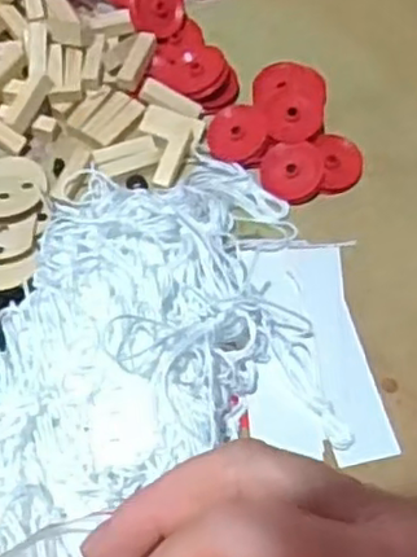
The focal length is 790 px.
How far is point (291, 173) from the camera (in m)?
0.369
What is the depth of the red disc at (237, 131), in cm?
37.7
